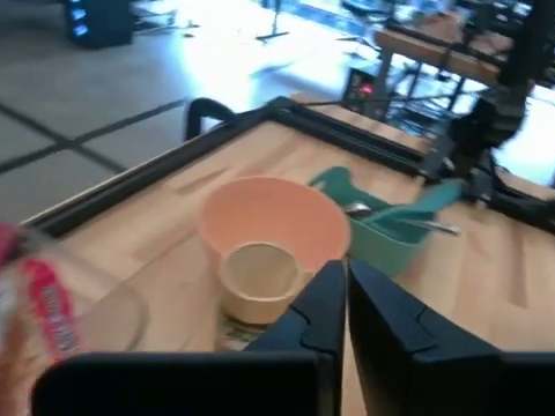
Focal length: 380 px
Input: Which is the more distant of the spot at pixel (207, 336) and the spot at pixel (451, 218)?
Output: The spot at pixel (451, 218).
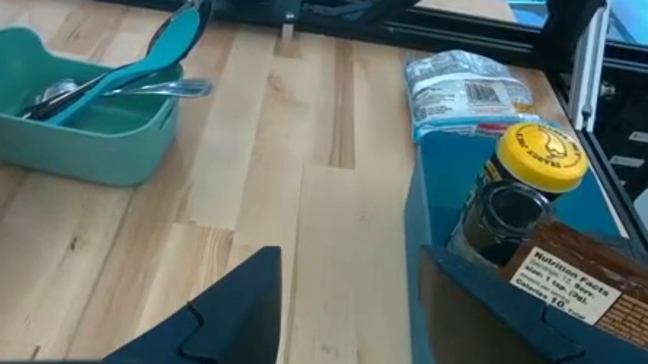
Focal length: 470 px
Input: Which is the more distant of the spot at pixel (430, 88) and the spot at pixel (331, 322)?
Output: The spot at pixel (430, 88).
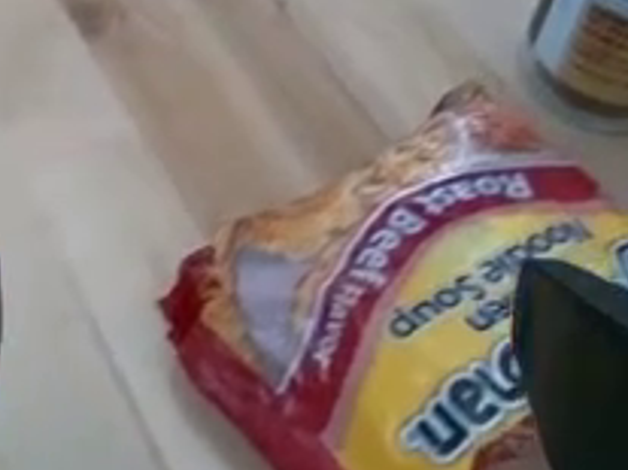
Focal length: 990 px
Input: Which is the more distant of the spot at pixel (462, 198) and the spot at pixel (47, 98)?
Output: The spot at pixel (47, 98).
